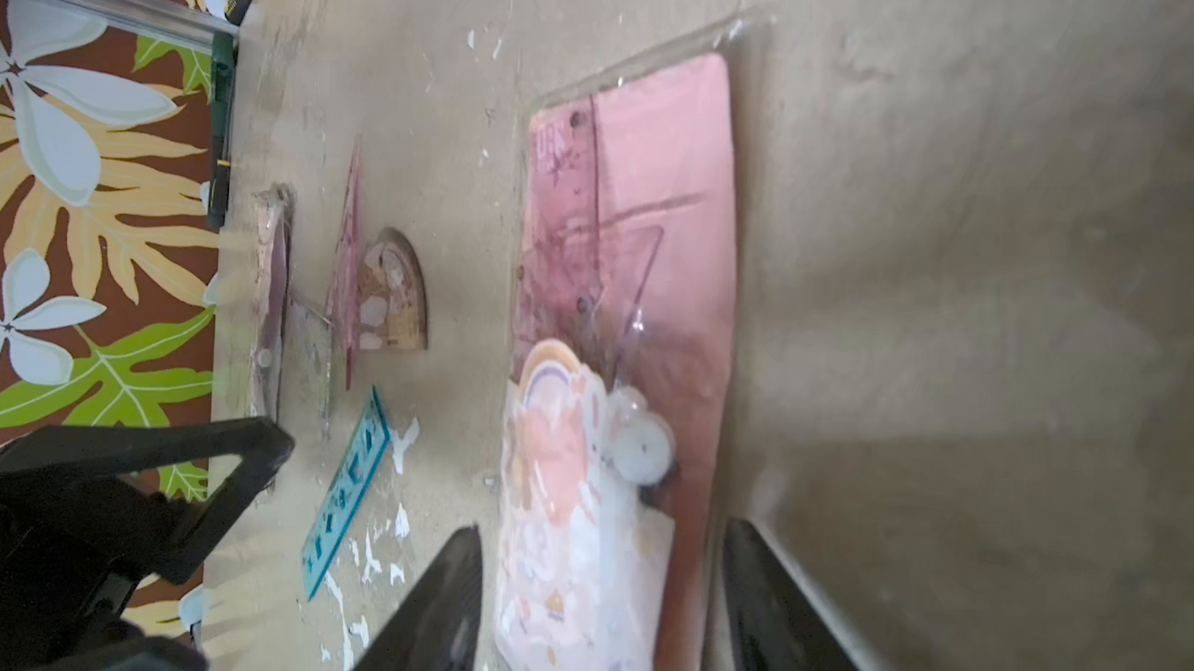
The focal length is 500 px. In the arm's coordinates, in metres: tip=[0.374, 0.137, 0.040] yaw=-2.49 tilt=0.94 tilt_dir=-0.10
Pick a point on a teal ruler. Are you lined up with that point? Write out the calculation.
Teal ruler: at (368, 444)
Spot straight below the gripper: (649, 534)
Offset right in the picture ~ -0.195 m
Offset up in the picture ~ -0.011 m, ignoring height (the point only appears above the landing spot because of the viewpoint)
Picture right, in the arm's axes = (cos(yaw), sin(yaw)) = (cos(-2.49), sin(-2.49)) = (-0.795, -0.606)
Picture up, in the arm's axes = (-sin(yaw), cos(yaw)) = (0.606, -0.795)
Move = offset right * picture right + offset up * picture up = -0.195 * (-0.795, -0.606) + (-0.011) * (0.606, -0.795) = (0.148, 0.127) m
New position = tip + move = (0.374, 0.137) + (0.148, 0.127) = (0.522, 0.264) m
Distance to move = sqrt(0.148**2 + 0.127**2) = 0.195 m
Lined up (within 0.02 m)? 0.195 >= 0.02, so no
